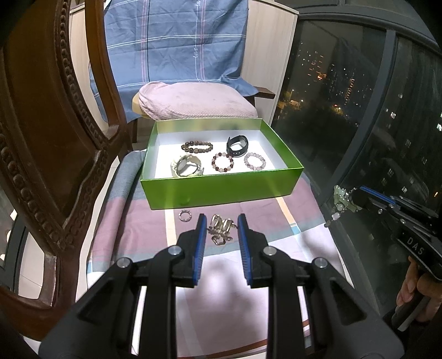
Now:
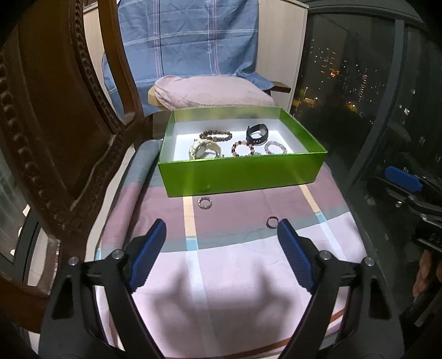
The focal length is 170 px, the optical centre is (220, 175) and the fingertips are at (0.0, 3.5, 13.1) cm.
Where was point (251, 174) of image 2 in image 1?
[229, 188]
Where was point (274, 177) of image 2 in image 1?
[251, 191]
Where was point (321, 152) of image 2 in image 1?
[298, 168]
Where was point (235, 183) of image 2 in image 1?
[214, 197]
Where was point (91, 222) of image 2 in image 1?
[81, 238]
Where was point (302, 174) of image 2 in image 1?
[279, 187]
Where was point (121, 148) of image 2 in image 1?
[106, 163]
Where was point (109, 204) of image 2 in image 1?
[96, 219]
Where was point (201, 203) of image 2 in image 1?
[182, 216]
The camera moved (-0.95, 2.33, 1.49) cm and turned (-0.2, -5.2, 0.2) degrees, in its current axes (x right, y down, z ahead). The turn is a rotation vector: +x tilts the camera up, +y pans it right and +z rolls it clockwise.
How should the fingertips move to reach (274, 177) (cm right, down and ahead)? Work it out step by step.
In image 1: (251, 191)
Lens distortion: small
Corrected for the turn = (251, 191) rotated by (0.2, 5.2, -0.2) degrees = (267, 191)
Disparity in y = 191 - 177 = 14 px
Pixels from centre = 191 - 175 = 16 px
Depth = (focal length * move down - pixels from centre * move ahead) / disparity = (170 * 2.33 - 16 * 1.49) / 14 = (396.1 - 23.84) / 14 = 372.26 / 14 = 26.6 cm
Right of the camera ≈ 8.7 cm
Down from the camera ≈ 0.3 cm
From the fingertips = (right, down, depth) - fingertips = (8.7, 0.3, 26.6) - (0.0, 3.5, 13.1) = (8.7, -3.2, 13.5) cm
Between the fingers? no
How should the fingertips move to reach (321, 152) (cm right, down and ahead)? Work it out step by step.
In image 1: (298, 168)
Lens distortion: too large to triangulate
Depth ≈ 24.7 cm
Right of the camera ≈ 16.9 cm
Down from the camera ≈ -3.9 cm
From the fingertips = (right, down, depth) - fingertips = (16.9, -3.9, 24.7) - (0.0, 3.5, 13.1) = (16.9, -7.4, 11.6) cm
Between the fingers? no
